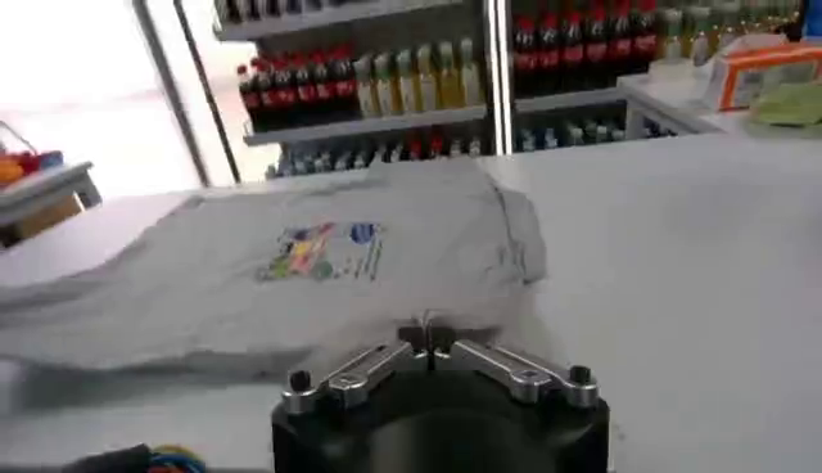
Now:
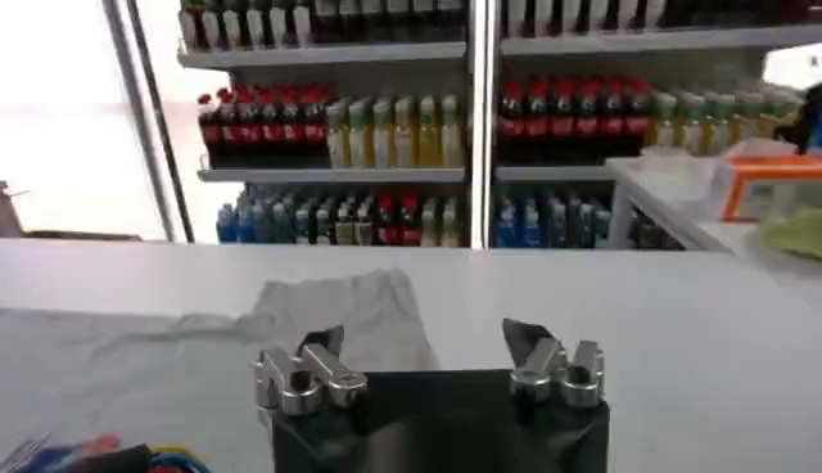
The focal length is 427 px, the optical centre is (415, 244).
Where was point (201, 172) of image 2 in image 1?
[246, 138]
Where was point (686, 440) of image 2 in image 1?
[676, 235]
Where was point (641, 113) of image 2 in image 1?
[649, 31]
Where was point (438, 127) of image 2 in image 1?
[458, 70]
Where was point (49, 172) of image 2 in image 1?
[101, 161]
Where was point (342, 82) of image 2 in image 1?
[362, 40]
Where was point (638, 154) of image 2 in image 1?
[647, 70]
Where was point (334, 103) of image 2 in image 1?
[359, 58]
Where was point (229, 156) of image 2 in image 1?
[269, 120]
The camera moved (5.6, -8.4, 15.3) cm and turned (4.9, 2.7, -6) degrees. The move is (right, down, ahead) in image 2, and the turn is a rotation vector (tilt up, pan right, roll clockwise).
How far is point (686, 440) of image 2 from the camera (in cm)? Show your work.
Match in image 1: (676, 235)
Lens distortion: small
Without the rotation = (676, 235) rotated by (-4.9, -2.7, 6) degrees = (648, 297)
Shift in y = 297 - 440 = -143 px
Pixels from centre = 297 - 244 = 53 px
Depth = (focal length * move down - pixels from centre * move ahead) / shift = (427 * (-8.4) - 53 * 15.3) / (-143) = (-3586.8 - 810.9) / (-143) = -4397.7 / (-143) = 30.8 cm
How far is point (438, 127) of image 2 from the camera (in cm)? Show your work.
Match in image 1: (458, 70)
Lens distortion: small
Without the rotation = (458, 70) rotated by (-4.9, -2.7, 6) degrees = (452, 116)
Shift in x = 452 - 438 = 14 px
Pixels from centre = 452 - 415 = 37 px
Depth = (focal length * move right - pixels from centre * move ahead) / shift = (427 * 5.6 - 37 * 15.3) / 14 = (2391.2 - 566.1) / 14 = 1825.1 / 14 = 130.4 cm
